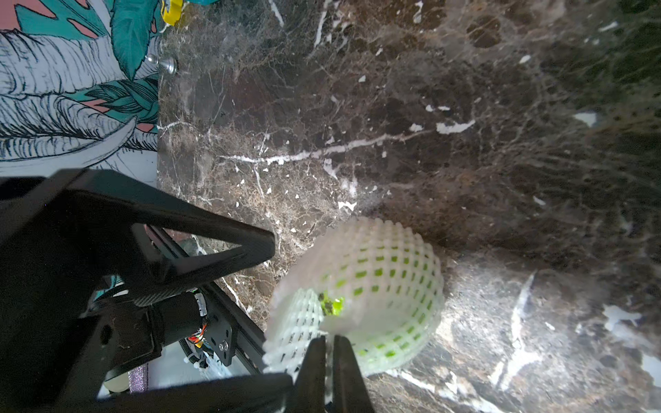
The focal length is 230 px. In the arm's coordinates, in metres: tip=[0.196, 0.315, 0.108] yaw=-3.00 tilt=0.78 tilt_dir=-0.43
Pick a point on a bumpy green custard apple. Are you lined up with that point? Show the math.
Bumpy green custard apple: at (332, 305)
Going straight down, the gripper lands at: (355, 324)
Gap right in the picture ≈ -0.009 m
Gap up in the picture ≈ 0.007 m
Picture right, in the arm's axes = (cos(yaw), sin(yaw)) = (cos(-3.00), sin(-3.00)) = (-0.990, -0.141)
Picture up, in the arm's axes = (-sin(yaw), cos(yaw)) = (0.141, -0.990)
Move = gap right × picture right + gap up × picture up = -0.009 × (-0.990, -0.141) + 0.007 × (0.141, -0.990) = (0.010, -0.006) m
New position = tip + move = (0.196, 0.315) + (0.010, -0.006) = (0.206, 0.309) m
Length of the move = √(0.010² + (-0.006)²) = 0.012 m
Lined up (within 0.02 m)? 0.012 < 0.02, so yes
